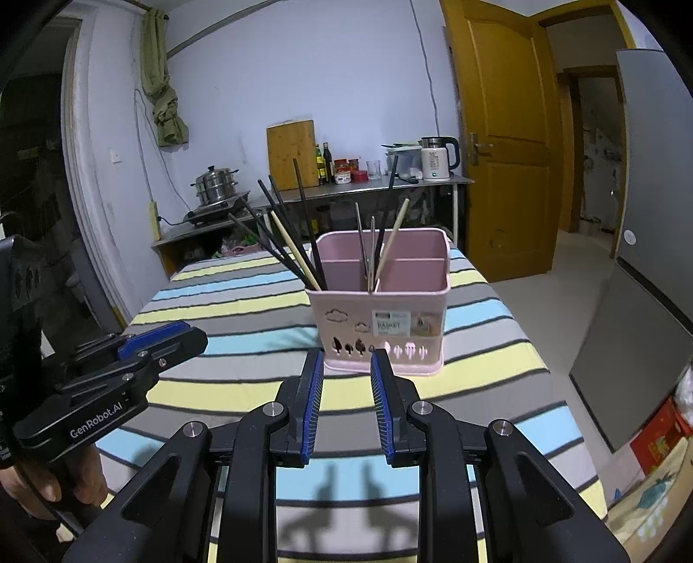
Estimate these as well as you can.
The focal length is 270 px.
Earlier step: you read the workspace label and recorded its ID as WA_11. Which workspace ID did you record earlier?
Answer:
The workspace ID I recorded was WA_11.
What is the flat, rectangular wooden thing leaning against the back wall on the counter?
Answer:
A cutting board
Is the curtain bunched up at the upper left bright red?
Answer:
No, it's green.
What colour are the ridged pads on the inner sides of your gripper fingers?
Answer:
Blue
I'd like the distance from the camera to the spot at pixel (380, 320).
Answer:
Roughly 26.2cm.
